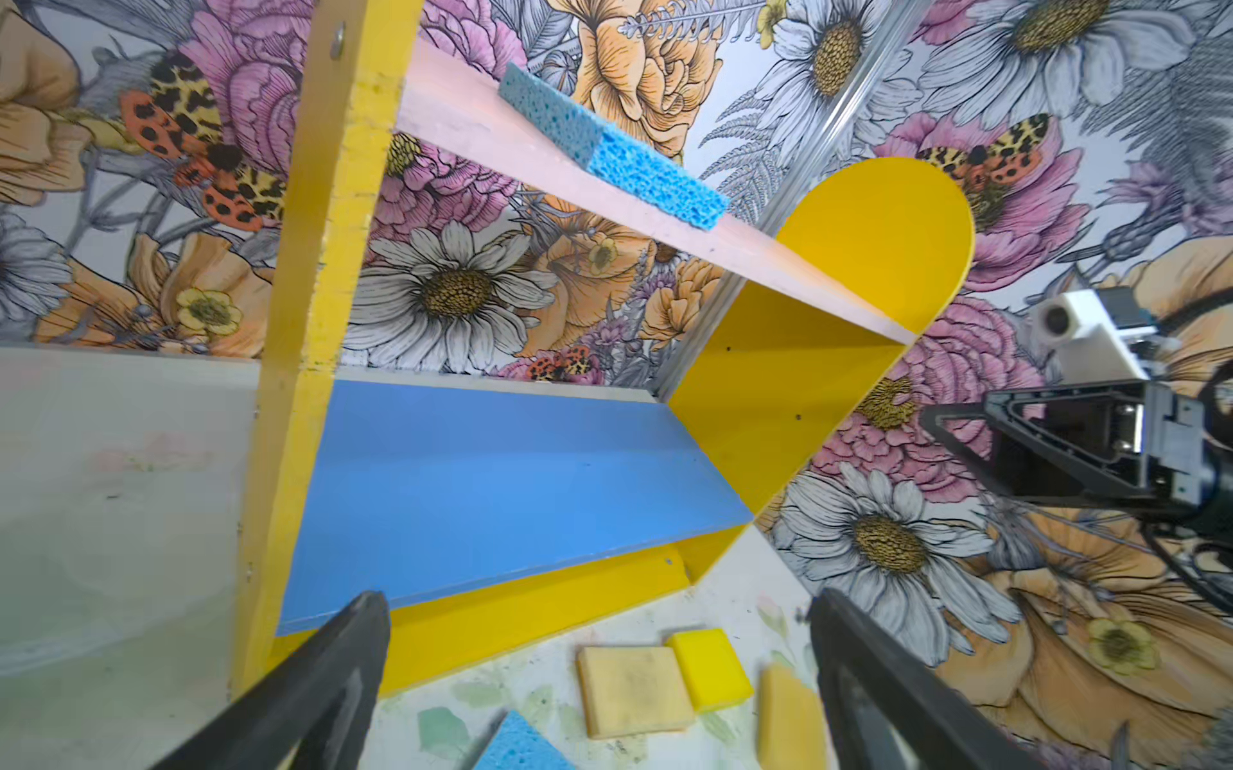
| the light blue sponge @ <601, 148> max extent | 136 mm. |
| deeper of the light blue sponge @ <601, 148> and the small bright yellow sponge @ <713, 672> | The small bright yellow sponge. |
